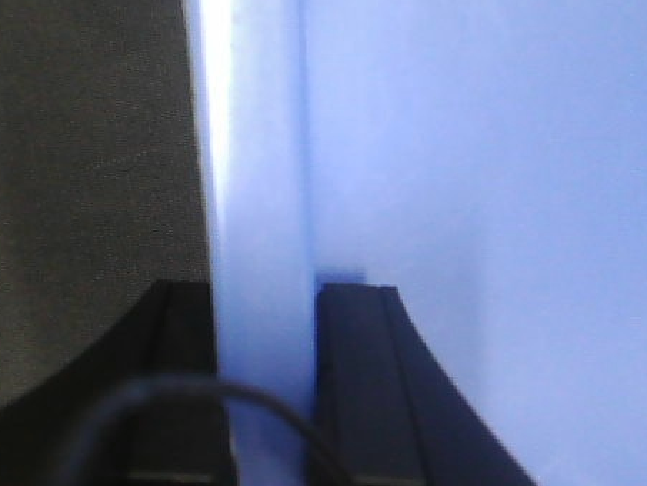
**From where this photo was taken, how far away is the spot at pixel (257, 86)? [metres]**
0.090

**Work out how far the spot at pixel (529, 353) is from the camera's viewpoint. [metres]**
0.160

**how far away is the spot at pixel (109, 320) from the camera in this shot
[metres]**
0.302

